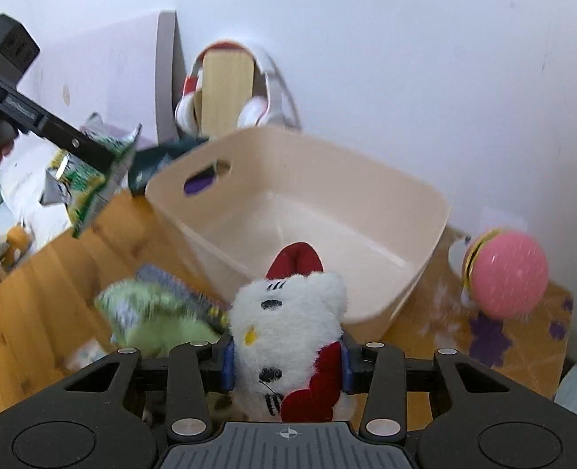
Input: What's the z-distance of the point at (51, 247) from the camera?
Output: 45.8 cm
Input: how far away is the point at (221, 29) from the camera in this shot
Output: 51.4 cm
Input: Straight-line distance, the point at (79, 270) to the point at (561, 285)?
Output: 68.9 cm
Input: Which sits further from the lens, the point at (450, 177) or the point at (303, 309)?
Output: the point at (450, 177)
